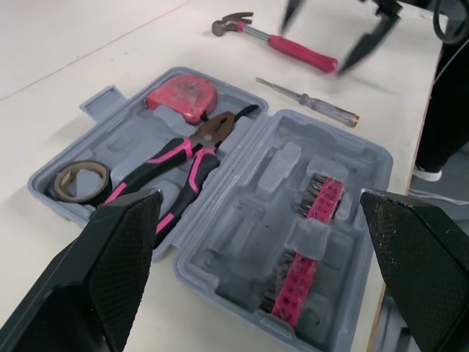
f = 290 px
Prompt: In this picture, how far from the camera is the pliers seen at 201,146? (Unit: centimetres) Roughly is fine. Spell it out.
Response: Twenty-six centimetres.

Prompt: the tape roll broader than 7.9 centimetres
Return a boolean.
Response: False

Prompt: For this image, determine the depth of the grey tool case seen at 231,236. (Unit: centimetres) Roughly is fine. Spell it out.
Response: Twenty-two centimetres.

Prompt: Can you tell how far the tape roll is from the camera? (Unit: centimetres) Roughly is fine. Spell it out.
Response: Twenty-three centimetres.

